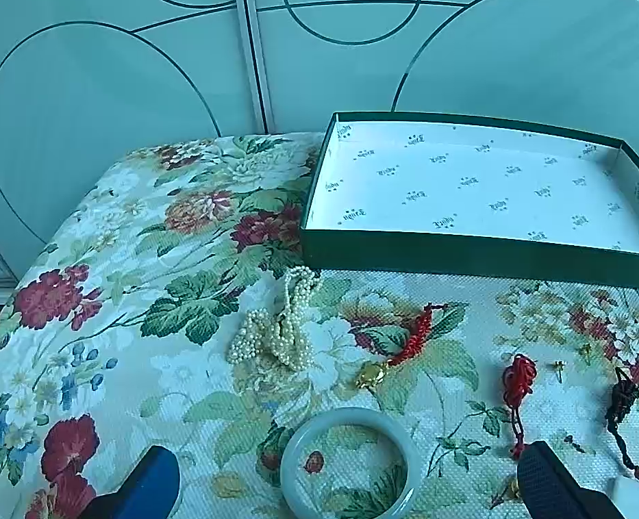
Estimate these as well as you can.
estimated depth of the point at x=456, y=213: 13 in.
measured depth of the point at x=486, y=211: 13 in.
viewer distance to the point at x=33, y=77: 19 in.
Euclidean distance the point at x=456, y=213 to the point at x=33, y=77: 25 in.
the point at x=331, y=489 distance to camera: 7 in.
